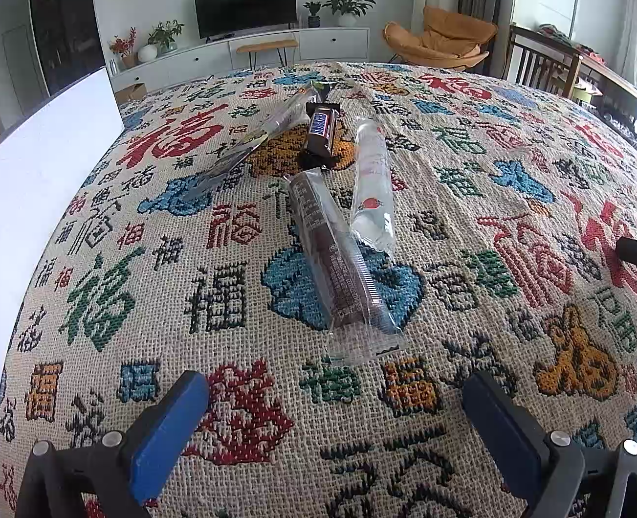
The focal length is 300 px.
Input: Estimate depth: pixel (338, 119).
Output: Pixel (338, 119) has a depth from the camera of 266 mm.
Input: Depth reading at pixel (169, 194)?
Output: Seen from the camera, pixel (169, 194) lies at a depth of 199 mm.
Input: Between pixel (163, 72) and pixel (196, 403), what's closest to the camera?
Output: Out of pixel (163, 72) and pixel (196, 403), closest to the camera is pixel (196, 403).
Input: camera to pixel (526, 376) distance pls
Output: Pixel (526, 376) sits 100 mm from the camera.
Input: Between pixel (169, 194) and pixel (163, 72), what's the distance?
Output: The distance separating pixel (169, 194) and pixel (163, 72) is roughly 2805 mm.
